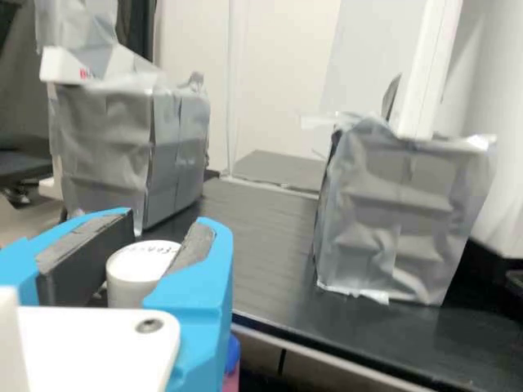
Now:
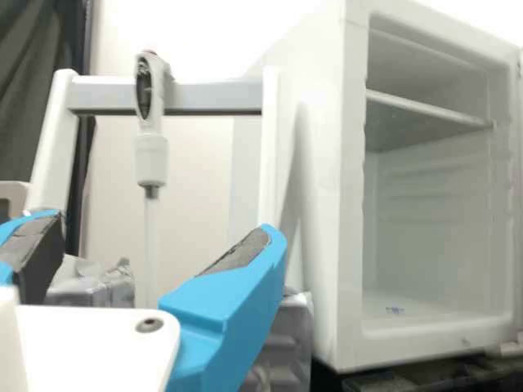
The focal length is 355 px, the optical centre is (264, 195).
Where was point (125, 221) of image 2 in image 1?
[199, 57]
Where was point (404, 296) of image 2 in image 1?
out of view
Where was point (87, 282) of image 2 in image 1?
[146, 80]
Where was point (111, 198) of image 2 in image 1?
[184, 27]
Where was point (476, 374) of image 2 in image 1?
out of view
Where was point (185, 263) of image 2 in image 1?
[261, 113]
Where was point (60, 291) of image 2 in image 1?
[112, 89]
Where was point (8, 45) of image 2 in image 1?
out of view
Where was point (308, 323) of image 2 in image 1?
[485, 184]
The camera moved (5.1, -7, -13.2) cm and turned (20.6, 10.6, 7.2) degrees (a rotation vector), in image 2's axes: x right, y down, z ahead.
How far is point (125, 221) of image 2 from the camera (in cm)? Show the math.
In image 1: (199, 57)
Lens distortion: small
With the camera's turn undone = (199, 57) rotated by (-20.6, -10.6, -7.2) degrees = (125, 201)
Disparity in y = 201 − 221 = -20 px
Pixels from centre = 201 − 195 = 6 px
Depth = (focal length × move down − pixels from centre × move ahead) ÷ disparity = (355 × (-7) − 6 × (-13.2)) ÷ (-20) = (-2485 − (-79.2)) ÷ (-20) = -2405.8 ÷ (-20) = 120.3 cm
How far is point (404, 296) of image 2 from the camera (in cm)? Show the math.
In image 1: out of view, so can't triangulate
Depth ≈ 61.0 cm
